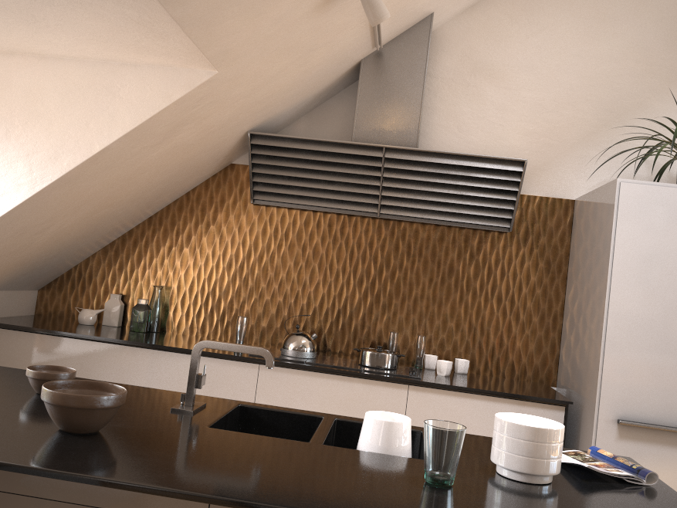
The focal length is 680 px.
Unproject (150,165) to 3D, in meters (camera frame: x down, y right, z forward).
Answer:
(-0.45, -0.95, 3.42)

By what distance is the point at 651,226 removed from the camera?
10.4 feet

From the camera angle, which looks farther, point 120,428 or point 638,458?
point 638,458

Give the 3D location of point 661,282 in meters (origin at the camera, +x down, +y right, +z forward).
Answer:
(0.13, 1.48, 3.15)

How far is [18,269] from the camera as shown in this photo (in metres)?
3.69

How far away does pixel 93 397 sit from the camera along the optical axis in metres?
1.66

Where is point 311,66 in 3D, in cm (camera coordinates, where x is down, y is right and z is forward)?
(-96, -14, 347)

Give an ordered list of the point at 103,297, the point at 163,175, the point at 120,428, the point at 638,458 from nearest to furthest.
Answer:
the point at 120,428 < the point at 638,458 < the point at 163,175 < the point at 103,297

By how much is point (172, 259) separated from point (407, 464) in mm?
2686

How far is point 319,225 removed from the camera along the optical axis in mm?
4097

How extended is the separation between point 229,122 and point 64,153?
34.8 inches

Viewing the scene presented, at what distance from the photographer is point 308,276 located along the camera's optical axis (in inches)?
161

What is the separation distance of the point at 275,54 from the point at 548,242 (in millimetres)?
1944

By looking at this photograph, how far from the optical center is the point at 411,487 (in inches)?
63.6

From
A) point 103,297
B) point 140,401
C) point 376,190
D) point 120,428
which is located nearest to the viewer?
point 120,428

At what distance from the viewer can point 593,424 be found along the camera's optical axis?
3.16 metres

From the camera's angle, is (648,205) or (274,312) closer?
(648,205)

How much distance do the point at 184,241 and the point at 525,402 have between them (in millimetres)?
2168

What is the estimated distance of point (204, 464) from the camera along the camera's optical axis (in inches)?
62.5

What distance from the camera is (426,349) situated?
4.01m

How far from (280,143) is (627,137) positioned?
2008 millimetres

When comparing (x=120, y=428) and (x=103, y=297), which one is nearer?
(x=120, y=428)

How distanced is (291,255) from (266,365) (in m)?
1.99
